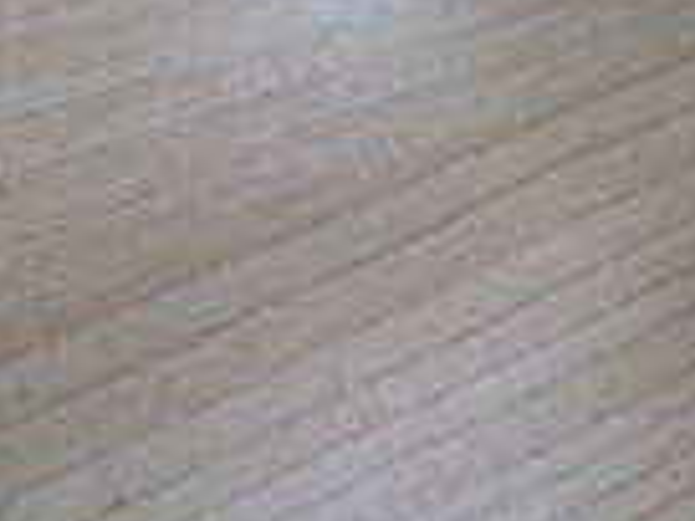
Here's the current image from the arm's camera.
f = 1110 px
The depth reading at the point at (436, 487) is 16cm.
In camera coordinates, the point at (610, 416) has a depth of 17cm.
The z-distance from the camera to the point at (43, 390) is 16cm.
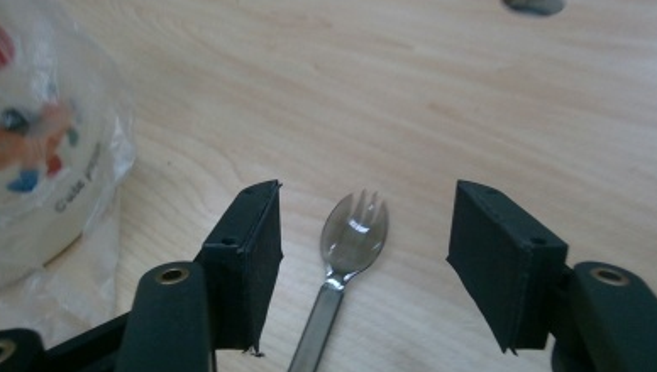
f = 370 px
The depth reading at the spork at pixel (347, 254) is 18cm.
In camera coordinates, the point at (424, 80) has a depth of 25cm.
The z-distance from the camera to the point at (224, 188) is 21cm.
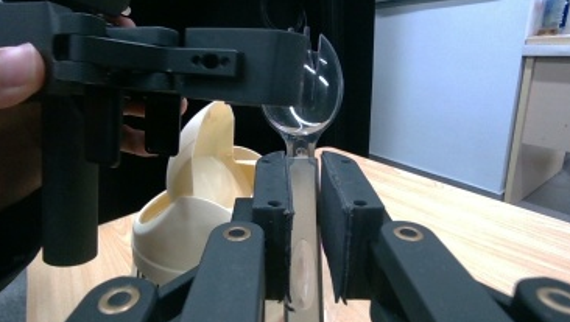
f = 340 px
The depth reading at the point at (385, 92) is 188cm.
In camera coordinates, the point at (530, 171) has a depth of 155cm.
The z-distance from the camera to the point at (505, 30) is 132cm.
